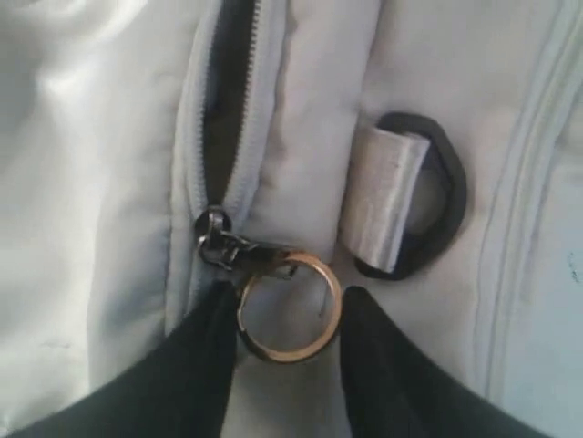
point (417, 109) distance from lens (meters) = 0.127
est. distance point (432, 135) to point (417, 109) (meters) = 0.009
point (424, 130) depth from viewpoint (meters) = 0.124
